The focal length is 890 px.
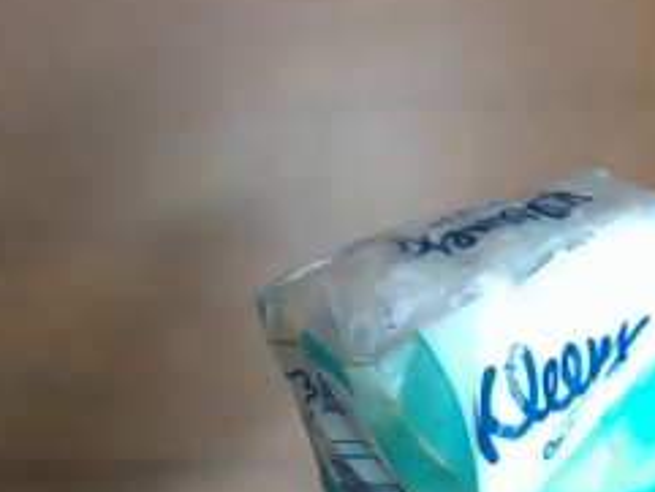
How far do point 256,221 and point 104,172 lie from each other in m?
0.056

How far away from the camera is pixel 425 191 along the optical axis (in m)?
0.354

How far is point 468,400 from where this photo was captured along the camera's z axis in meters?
0.086

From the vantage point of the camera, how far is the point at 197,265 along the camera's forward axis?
13.39 inches

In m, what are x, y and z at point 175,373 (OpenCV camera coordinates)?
(-0.055, 0.048, 0.339)

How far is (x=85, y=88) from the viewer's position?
33.4 centimetres

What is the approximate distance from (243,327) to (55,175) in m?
0.085

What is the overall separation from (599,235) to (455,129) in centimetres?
26.7

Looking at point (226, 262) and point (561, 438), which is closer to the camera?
point (561, 438)

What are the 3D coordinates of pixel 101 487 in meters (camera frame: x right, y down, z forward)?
(-0.081, 0.089, 0.334)

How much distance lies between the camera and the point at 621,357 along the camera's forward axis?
0.095 metres

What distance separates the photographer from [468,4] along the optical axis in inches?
14.08

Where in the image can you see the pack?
(504, 433)

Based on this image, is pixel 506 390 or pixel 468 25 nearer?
pixel 506 390

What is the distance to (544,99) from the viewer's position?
1.190 ft

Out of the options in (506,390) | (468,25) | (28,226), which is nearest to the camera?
(506,390)

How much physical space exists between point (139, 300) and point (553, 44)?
19.4 centimetres

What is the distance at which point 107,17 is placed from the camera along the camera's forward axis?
336 mm
